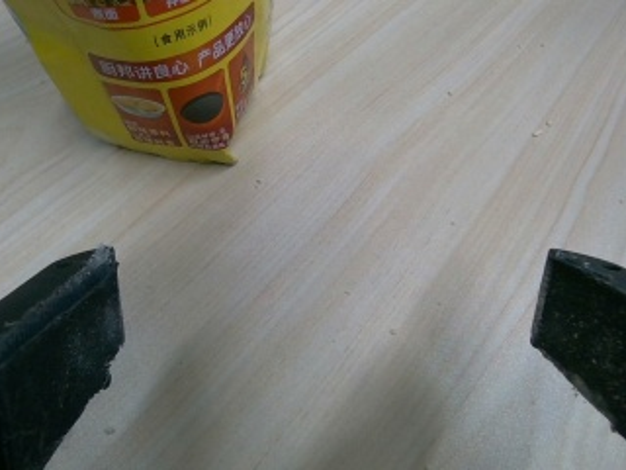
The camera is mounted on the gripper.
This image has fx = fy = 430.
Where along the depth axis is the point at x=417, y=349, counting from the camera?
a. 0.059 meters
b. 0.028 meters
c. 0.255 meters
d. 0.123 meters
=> d.
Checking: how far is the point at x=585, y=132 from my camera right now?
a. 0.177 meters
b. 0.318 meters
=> a.
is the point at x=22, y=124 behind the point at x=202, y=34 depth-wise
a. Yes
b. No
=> a.
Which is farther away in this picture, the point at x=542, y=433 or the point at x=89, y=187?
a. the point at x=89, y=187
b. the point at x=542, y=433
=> a.
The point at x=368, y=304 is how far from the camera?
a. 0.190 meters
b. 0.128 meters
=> b.
